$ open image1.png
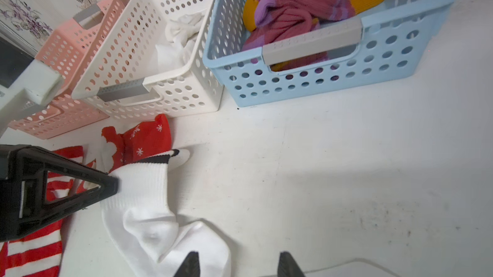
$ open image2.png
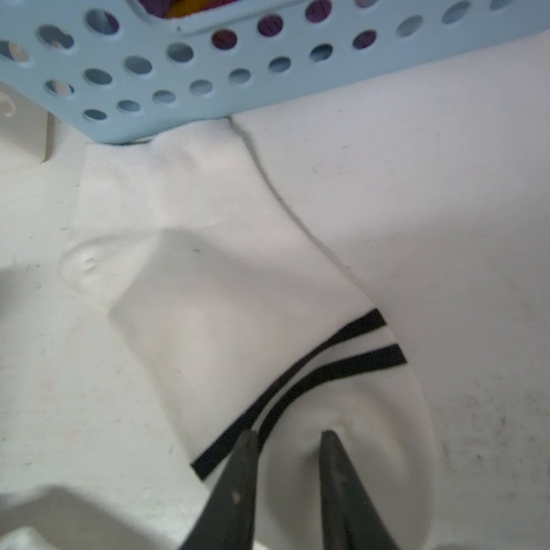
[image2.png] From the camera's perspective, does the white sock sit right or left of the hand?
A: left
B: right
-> A
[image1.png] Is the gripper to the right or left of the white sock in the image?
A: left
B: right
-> B
